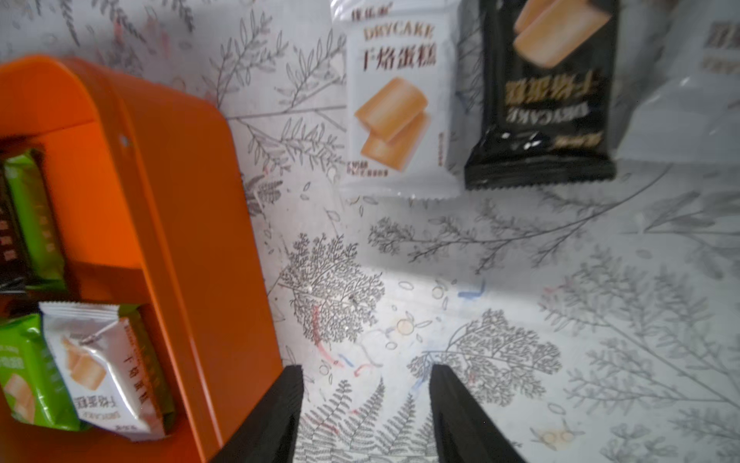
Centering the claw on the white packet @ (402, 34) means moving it 0.5 inches right and 4.2 inches up.
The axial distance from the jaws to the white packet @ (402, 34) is 2.3 inches.
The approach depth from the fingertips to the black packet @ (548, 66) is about 1.8 inches.
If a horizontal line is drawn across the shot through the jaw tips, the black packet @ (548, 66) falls above it.
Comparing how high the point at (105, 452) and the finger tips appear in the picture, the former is lower.
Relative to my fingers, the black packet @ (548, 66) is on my right.
